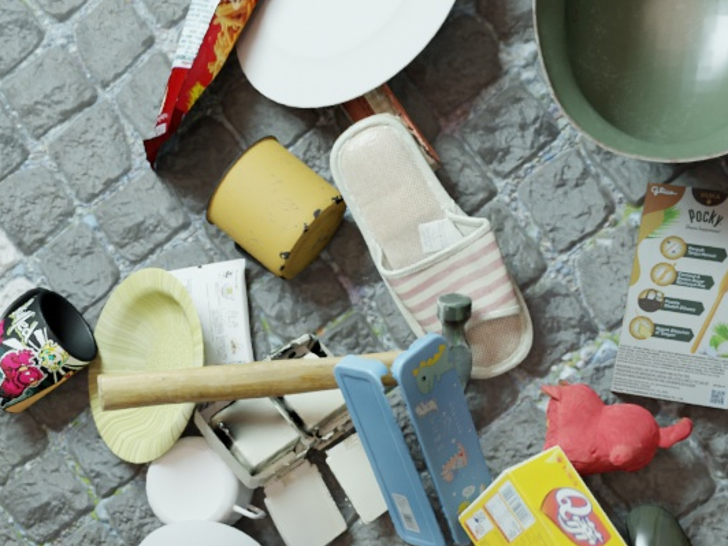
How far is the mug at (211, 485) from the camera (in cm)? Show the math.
Edge pixels: (145, 491), (251, 491)
Physical span across the line of sight ≈ 10.1 cm
Span in the image = 251 - 145 = 106 px
Focal length ≈ 1260 px
Distance = focal length · physical span / span in the image = 1260 · 10.1 / 106 = 120.1 cm
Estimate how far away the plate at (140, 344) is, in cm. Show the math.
Edge pixels: (159, 267), (136, 463)
Physical span across the line of sight ≈ 18.9 cm
Span in the image = √((159 - 136)² + (463 - 267)²) = 197 px
Distance = focal length · physical span / span in the image = 1260 · 18.9 / 197 = 120.9 cm
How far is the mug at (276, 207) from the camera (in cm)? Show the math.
Edge pixels: (228, 169), (324, 247)
Physical span across the line of sight ≈ 11.6 cm
Span in the image = √((324 - 228)² + (247 - 169)²) = 124 px
Distance = focal length · physical span / span in the image = 1260 · 11.6 / 124 = 117.9 cm
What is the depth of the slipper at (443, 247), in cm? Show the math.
Edge pixels: (368, 116), (498, 375)
Physical span across the line of sight ≈ 26.0 cm
Span in the image = √((498 - 368)² + (375 - 116)²) = 290 px
Distance = focal length · physical span / span in the image = 1260 · 26.0 / 290 = 113.0 cm
